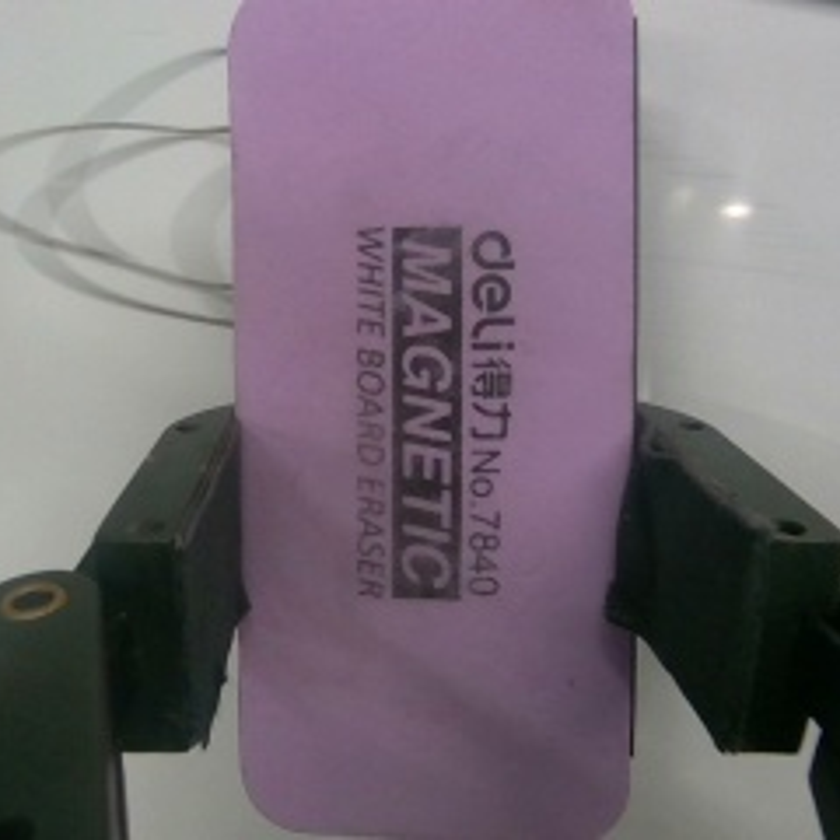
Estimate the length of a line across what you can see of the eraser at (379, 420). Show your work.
True size: about 4.7 cm
Edge pixels: (239, 420), (631, 420)
Size in the image = 631 - 239 = 392 px
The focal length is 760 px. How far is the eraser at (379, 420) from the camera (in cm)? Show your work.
Depth = focal length * true size / size in the image = 760 * 4.7 / 392 = 9.1 cm
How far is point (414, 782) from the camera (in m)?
0.098
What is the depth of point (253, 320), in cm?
9.3
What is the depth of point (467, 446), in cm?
9.2
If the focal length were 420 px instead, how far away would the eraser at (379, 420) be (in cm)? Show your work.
Depth = focal length * true size / size in the image = 420 * 4.7 / 392 = 5.0 cm
